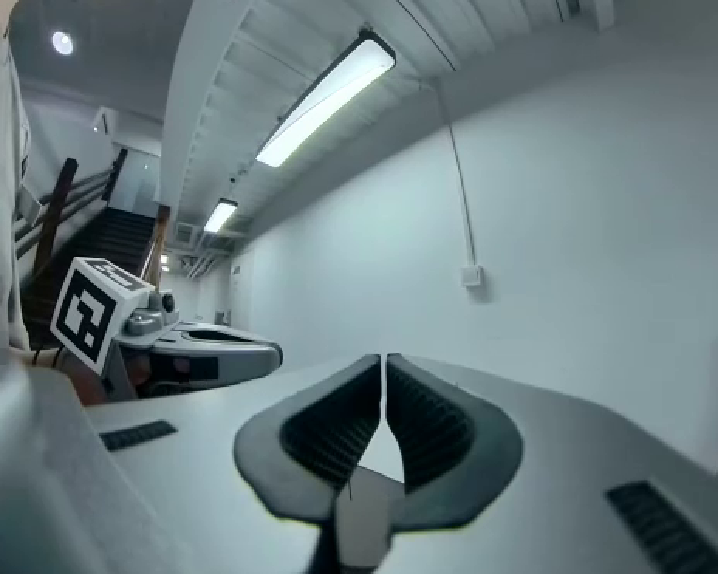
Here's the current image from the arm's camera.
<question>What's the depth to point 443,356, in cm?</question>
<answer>104.3 centimeters.</answer>
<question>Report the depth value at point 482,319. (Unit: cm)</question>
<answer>91.4 centimeters.</answer>
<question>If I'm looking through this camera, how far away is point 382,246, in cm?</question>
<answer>135.4 centimeters.</answer>
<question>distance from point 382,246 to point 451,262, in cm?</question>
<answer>45.2 centimeters.</answer>
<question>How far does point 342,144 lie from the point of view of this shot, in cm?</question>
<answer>174.0 centimeters.</answer>
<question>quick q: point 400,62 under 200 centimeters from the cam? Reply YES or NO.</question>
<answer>YES.</answer>
